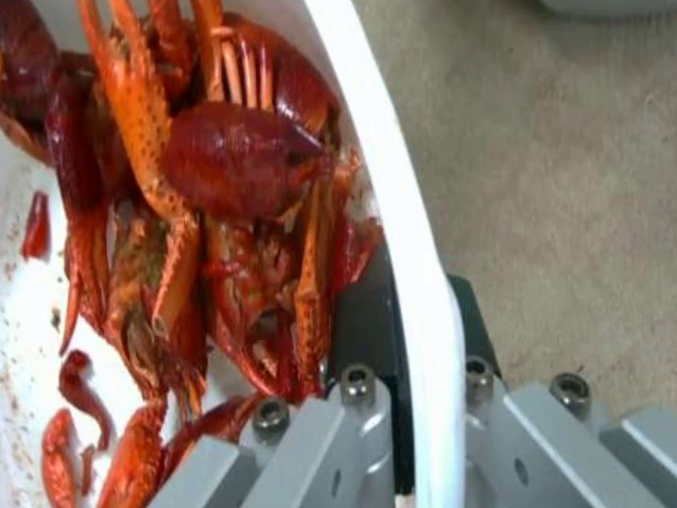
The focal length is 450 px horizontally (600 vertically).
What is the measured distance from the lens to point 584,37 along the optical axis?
24.20 inches

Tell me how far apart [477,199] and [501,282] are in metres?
0.103

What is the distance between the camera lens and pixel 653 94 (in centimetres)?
58.3

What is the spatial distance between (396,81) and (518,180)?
226 mm

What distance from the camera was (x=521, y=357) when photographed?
26.72 inches

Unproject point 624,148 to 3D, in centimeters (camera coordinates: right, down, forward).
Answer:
(39.6, -10.9, 60.1)

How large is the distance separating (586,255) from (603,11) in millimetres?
249

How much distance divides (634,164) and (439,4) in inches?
13.16

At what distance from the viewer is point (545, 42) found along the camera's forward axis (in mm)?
635

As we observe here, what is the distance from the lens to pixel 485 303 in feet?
2.275

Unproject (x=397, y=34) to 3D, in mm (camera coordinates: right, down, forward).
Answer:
(97, -269, 726)

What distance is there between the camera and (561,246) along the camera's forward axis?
2.115ft

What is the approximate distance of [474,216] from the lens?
0.698 m

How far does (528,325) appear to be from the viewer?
67.1 centimetres

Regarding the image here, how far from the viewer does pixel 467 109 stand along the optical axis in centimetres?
69.0

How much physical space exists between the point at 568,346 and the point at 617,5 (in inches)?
13.85

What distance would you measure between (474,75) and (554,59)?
113mm

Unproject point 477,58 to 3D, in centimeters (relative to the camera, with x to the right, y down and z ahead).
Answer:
(21.4, -22.5, 67.7)
